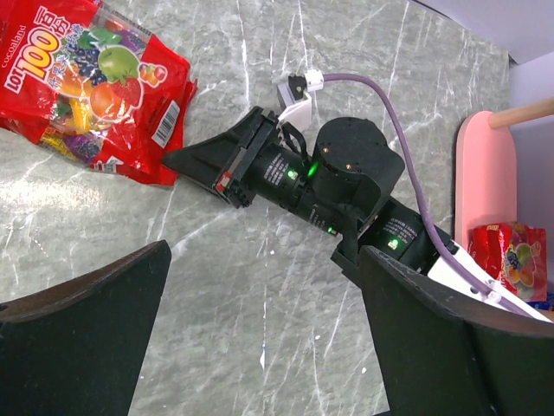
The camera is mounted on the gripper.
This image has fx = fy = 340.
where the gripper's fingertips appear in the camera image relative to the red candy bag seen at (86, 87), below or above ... Below.
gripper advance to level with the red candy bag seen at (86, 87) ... 19.6 cm.
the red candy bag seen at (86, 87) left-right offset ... Left 16.8 cm.
